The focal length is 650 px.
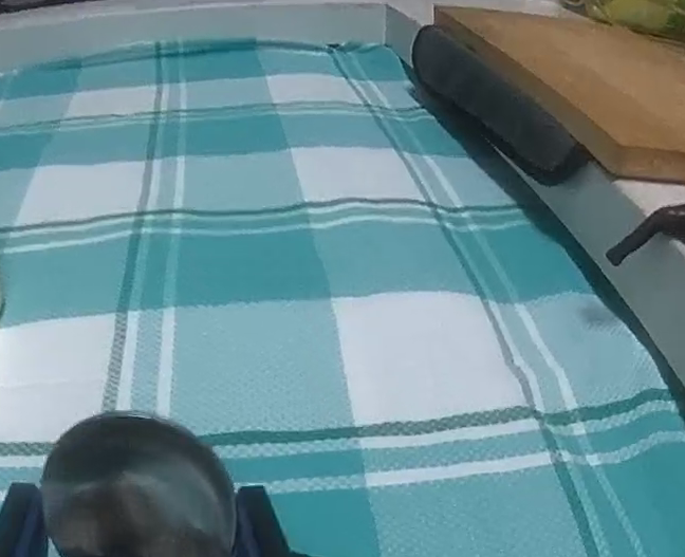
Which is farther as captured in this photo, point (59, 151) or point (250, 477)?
point (59, 151)

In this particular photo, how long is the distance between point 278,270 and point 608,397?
0.560ft

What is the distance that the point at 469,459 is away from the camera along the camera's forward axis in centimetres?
23.7

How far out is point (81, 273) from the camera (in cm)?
31.2

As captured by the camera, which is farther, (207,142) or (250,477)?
(207,142)

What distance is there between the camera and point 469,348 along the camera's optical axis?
0.945 feet

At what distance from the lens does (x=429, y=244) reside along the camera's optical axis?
35.6 centimetres

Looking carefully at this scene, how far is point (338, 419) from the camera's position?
24.8 cm

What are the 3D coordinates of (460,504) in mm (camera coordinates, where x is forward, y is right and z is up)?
(220, 45, -77)

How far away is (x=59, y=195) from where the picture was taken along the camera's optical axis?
38.0 centimetres

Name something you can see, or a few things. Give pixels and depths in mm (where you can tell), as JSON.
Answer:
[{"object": "checked cloth", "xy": [356, 275], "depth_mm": 326}, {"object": "wooden cutting board", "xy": [619, 94], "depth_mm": 373}, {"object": "steel spoon", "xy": [139, 518]}]

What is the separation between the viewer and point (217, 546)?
0.351 feet

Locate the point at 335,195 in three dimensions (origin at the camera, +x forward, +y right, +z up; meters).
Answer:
(0.395, -0.003, 0.050)

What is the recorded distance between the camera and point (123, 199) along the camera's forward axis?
377 mm

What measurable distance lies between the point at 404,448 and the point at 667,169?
203mm

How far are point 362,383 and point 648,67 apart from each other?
0.363 m

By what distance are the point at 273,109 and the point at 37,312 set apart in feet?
0.944

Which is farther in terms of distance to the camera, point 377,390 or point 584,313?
point 584,313
